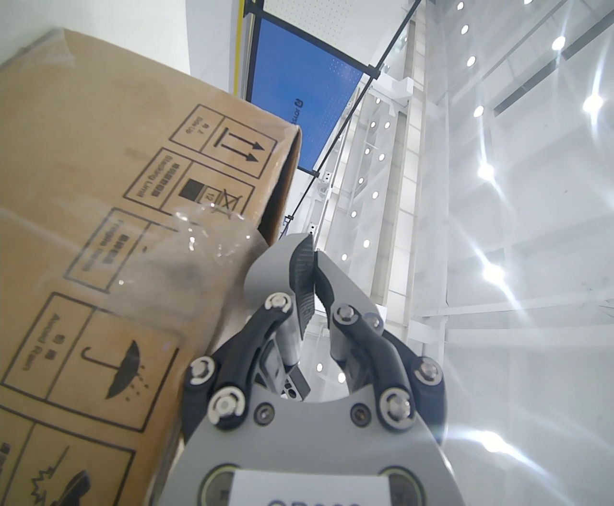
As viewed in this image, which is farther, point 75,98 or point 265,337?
point 75,98

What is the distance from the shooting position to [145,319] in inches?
3.24

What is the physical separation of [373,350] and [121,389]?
8.5 cm

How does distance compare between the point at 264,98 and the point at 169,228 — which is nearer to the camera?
the point at 169,228

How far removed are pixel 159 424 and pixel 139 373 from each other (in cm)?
1.8

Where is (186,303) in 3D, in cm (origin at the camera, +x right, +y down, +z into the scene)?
(-5.0, 2.0, 9.0)

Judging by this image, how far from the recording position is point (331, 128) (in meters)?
2.430

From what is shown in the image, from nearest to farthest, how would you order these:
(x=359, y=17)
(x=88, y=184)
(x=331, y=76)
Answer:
(x=88, y=184), (x=359, y=17), (x=331, y=76)

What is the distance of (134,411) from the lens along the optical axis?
7.1 cm

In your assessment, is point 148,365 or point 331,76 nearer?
point 148,365

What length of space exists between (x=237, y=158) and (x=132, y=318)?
91mm

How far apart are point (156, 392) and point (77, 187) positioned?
0.089 m

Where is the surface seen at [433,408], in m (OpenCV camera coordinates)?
(0.034, 0.044, 0.063)

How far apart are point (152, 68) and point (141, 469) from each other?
0.192 meters

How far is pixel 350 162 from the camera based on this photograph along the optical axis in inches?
286.45

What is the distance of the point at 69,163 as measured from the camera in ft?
0.302

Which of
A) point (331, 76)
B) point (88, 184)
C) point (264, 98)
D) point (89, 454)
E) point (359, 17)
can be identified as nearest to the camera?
point (89, 454)

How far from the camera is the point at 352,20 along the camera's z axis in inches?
62.33

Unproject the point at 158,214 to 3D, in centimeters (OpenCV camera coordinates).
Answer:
(-6.8, -1.7, 9.9)

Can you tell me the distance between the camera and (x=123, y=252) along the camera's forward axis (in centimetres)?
8.8

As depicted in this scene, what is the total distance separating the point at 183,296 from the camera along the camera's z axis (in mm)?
90

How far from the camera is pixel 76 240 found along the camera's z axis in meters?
0.083

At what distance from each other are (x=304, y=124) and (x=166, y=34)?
2544mm
